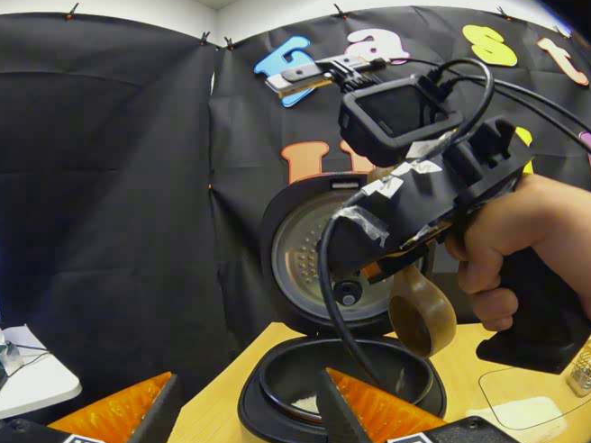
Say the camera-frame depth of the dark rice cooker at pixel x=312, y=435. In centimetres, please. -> Its depth is about 16.4 cm.
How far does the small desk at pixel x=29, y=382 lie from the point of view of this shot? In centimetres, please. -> The small desk at pixel x=29, y=382 sits about 23.0 cm away.
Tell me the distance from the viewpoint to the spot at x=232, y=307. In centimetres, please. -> The depth is 91.5 cm.
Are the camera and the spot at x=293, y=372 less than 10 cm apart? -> Nope
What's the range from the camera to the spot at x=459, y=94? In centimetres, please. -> Roughly 65.9 cm from the viewpoint.
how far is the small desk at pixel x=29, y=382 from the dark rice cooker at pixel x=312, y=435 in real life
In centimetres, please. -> I get 45.6 cm.
